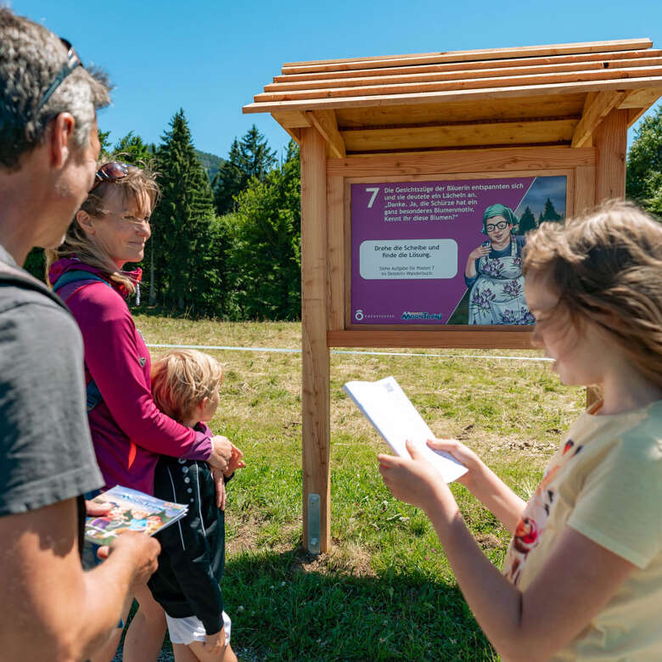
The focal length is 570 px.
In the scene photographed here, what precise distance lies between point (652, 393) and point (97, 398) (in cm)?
165

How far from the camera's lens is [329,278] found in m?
3.33

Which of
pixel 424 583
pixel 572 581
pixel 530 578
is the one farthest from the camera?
pixel 424 583

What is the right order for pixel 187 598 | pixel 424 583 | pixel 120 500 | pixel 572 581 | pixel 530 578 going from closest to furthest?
pixel 572 581 < pixel 530 578 < pixel 120 500 < pixel 187 598 < pixel 424 583

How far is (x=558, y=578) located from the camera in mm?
1003

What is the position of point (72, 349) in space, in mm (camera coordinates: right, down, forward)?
(-402, 28, 895)

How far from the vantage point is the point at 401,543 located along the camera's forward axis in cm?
361

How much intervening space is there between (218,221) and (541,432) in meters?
40.6

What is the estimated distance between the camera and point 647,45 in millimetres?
2984

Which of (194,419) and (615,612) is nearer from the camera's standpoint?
(615,612)

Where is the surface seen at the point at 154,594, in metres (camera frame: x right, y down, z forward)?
(-0.66, 0.98, 2.13)

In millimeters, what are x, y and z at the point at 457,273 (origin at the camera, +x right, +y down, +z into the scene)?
(717, -324, 3246)

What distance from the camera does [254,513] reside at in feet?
13.3

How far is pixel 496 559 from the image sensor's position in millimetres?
3381

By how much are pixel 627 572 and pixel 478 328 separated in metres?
2.32

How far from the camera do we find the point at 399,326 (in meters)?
3.30

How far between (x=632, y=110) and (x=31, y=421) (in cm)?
326

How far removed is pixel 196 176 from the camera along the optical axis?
139 feet

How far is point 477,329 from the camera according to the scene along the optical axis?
127 inches

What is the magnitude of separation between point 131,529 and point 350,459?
4.01m

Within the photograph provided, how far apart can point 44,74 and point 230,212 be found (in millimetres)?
59965

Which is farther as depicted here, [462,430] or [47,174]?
[462,430]

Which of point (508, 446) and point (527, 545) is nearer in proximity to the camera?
point (527, 545)
